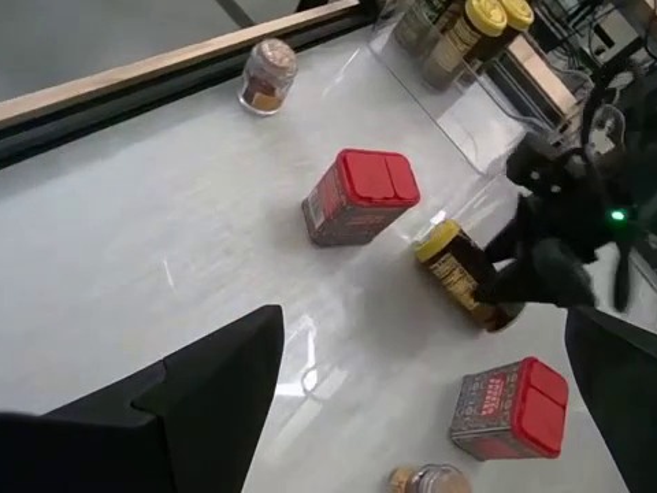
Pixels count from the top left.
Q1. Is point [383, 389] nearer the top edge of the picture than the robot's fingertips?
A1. no

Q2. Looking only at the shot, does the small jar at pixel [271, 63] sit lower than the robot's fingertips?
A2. no

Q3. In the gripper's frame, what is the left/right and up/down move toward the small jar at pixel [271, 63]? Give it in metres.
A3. 0.108 metres left, 0.076 metres up

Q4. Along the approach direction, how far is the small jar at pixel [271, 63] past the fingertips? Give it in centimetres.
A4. approx. 29.8 centimetres

